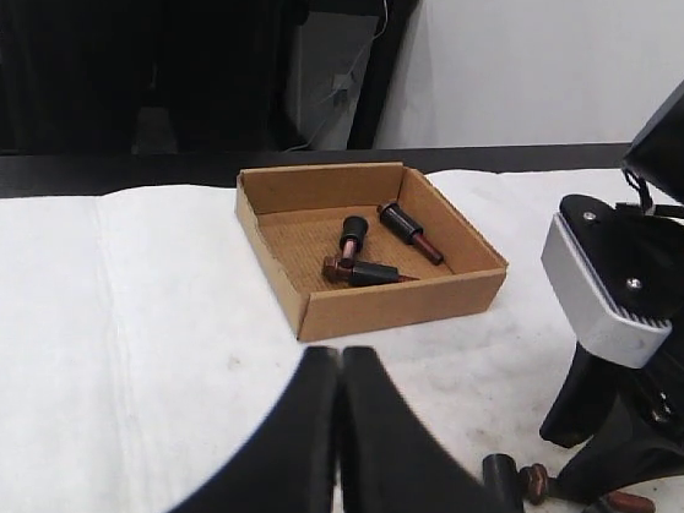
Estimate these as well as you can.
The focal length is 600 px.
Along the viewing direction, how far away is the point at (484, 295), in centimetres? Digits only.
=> 43.4
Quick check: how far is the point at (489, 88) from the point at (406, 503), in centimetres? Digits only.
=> 125.7
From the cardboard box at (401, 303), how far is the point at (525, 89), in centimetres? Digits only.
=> 85.2
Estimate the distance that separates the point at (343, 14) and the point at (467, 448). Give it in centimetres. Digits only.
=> 141.6
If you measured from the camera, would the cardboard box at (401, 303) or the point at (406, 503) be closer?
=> point at (406, 503)
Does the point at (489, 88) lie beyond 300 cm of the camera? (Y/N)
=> N
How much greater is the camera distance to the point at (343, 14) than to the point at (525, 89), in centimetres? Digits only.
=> 43.2
